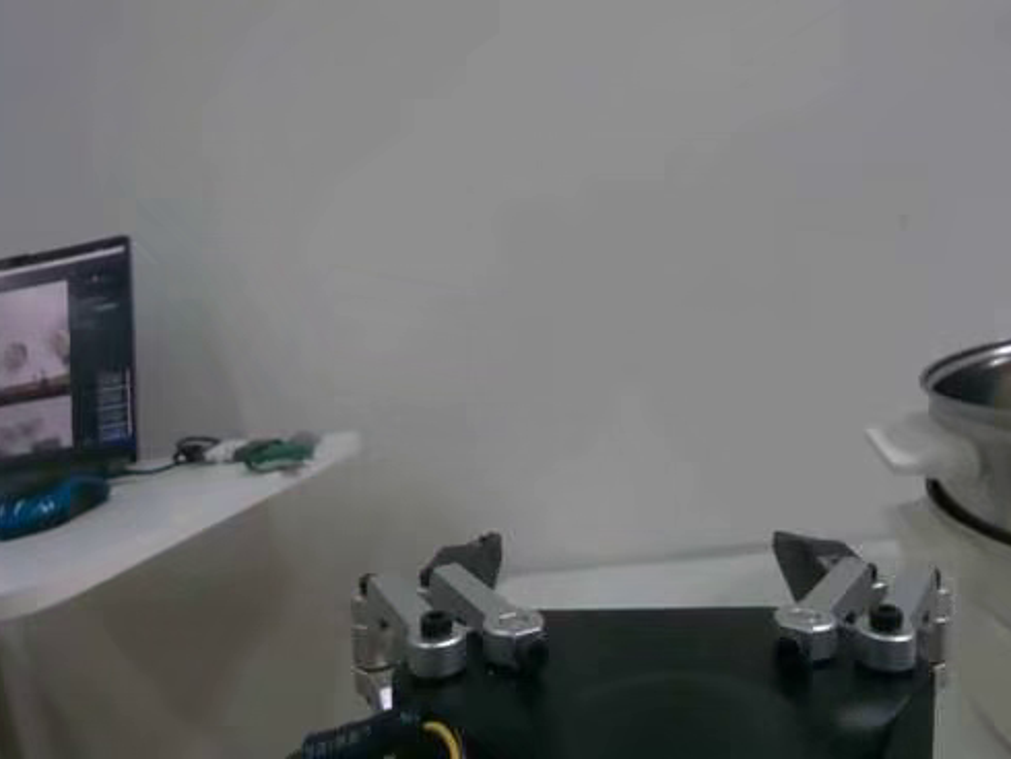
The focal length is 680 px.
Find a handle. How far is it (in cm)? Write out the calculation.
Pixel: (925, 452)
Endpoints: (873, 446), (974, 446)
Size in pixels = 974 - 873 = 101 px
True size ≈ 5.5 cm
Distance = focal length · true size / size in pixels = 680 · 5.5 / 101 = 37.0 cm
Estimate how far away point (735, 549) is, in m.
0.749
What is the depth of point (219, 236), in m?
0.776
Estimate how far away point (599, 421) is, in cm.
75.1
